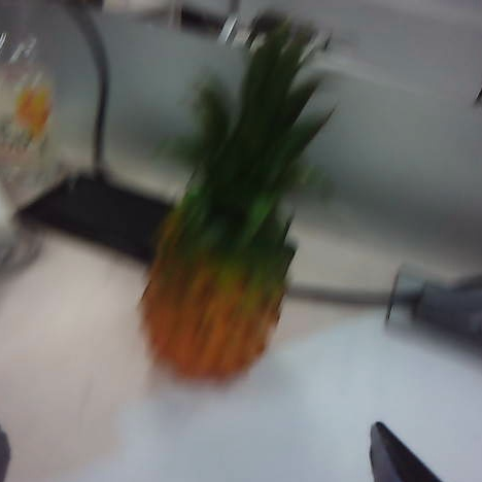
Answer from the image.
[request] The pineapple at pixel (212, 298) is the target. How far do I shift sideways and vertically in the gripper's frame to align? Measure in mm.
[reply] Left by 5 mm; down by 88 mm.
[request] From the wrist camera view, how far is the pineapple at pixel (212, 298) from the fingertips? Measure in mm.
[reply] 178 mm.
